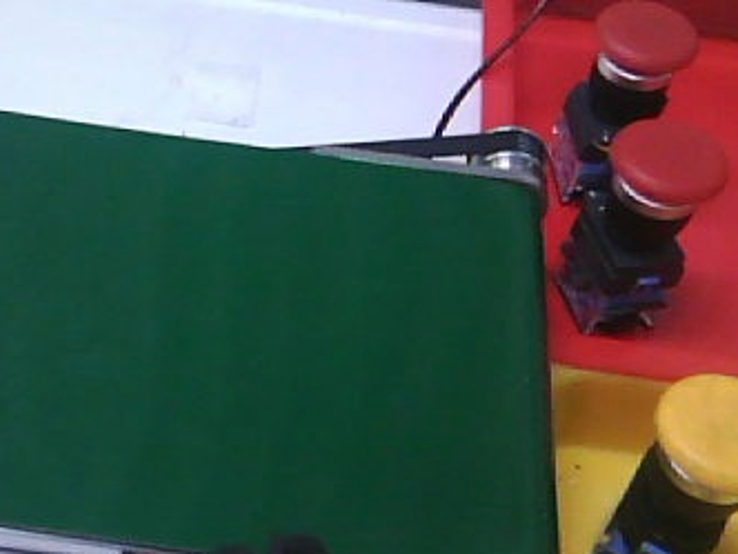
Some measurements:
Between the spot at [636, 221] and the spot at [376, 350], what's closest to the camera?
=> The spot at [376, 350].
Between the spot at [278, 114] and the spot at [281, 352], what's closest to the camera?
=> The spot at [281, 352].
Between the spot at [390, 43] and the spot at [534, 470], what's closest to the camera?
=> The spot at [534, 470].
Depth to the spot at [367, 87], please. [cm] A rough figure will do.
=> 50 centimetres.
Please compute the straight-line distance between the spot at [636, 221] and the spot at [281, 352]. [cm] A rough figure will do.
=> 14 centimetres.
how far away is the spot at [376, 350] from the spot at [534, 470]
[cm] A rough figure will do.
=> 6 centimetres.
